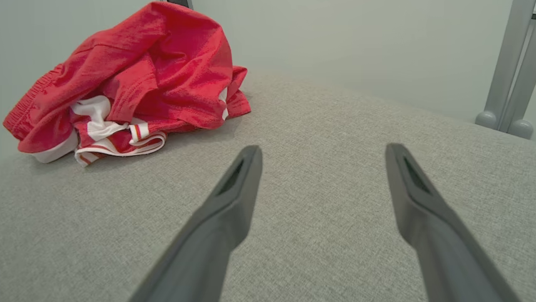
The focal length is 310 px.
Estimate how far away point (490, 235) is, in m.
0.22
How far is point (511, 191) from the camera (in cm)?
26.0
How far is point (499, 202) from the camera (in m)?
0.25
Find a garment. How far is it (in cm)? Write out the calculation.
Location: (130, 77)
Opposite edges: (28, 153), (227, 41)
Apparent span = √((227 - 28)² + (153 - 41)²) = 228 px
True span ≈ 24.1 cm
Distance from the camera = focal length × true span / apparent span = 310 × 24.1 / 228 = 32.8 cm
